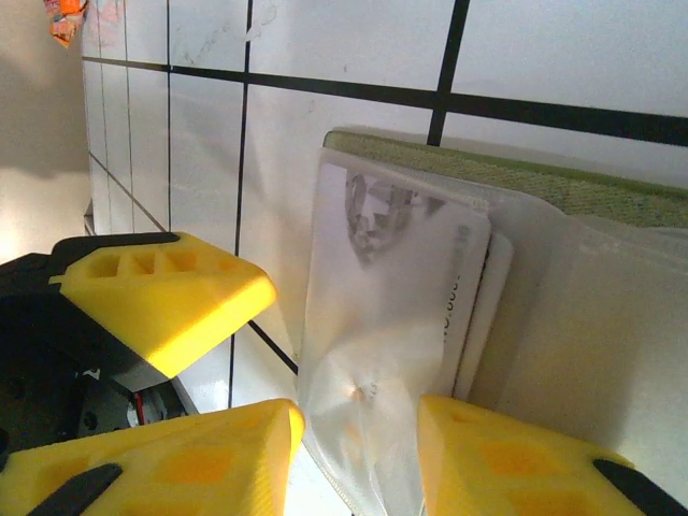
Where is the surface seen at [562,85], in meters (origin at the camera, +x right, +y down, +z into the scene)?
(0.038, -0.031, 0.073)

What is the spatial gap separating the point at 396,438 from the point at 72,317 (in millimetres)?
104

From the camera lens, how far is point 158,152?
270 mm

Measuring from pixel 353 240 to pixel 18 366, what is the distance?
0.106m

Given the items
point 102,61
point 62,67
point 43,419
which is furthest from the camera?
point 62,67

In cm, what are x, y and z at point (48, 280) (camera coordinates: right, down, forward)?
(-8.9, 0.5, 12.7)

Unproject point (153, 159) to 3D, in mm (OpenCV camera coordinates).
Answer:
(-127, -68, 281)

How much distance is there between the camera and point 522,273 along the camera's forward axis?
75 mm

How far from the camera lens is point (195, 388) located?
0.879 ft

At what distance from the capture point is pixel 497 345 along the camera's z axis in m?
0.080

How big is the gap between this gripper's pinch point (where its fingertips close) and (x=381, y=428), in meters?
0.016

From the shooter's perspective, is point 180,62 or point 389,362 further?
point 180,62

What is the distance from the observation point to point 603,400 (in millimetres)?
69

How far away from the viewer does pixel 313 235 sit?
4.93 inches

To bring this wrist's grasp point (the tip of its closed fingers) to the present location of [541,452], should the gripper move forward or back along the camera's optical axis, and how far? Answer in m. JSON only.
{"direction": "back", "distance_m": 0.027}

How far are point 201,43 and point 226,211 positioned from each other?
0.079 metres

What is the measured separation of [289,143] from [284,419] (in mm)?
94

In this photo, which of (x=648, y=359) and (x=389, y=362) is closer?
(x=648, y=359)

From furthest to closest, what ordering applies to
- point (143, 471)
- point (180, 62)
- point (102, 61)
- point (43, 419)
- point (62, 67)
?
point (62, 67)
point (102, 61)
point (180, 62)
point (43, 419)
point (143, 471)

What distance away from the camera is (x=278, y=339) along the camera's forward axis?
0.169 metres

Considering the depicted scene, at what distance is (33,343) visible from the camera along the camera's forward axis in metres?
0.132

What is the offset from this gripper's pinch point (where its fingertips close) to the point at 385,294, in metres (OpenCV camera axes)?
(0.008, -0.027, 0.006)

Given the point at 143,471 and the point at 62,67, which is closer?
the point at 143,471

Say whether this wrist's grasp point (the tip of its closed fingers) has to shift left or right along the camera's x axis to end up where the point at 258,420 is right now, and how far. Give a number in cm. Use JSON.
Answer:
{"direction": "left", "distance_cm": 1.8}

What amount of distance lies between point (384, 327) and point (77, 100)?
1.932 ft

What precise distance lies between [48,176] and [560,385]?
2.105ft

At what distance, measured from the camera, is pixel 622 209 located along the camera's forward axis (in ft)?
0.216
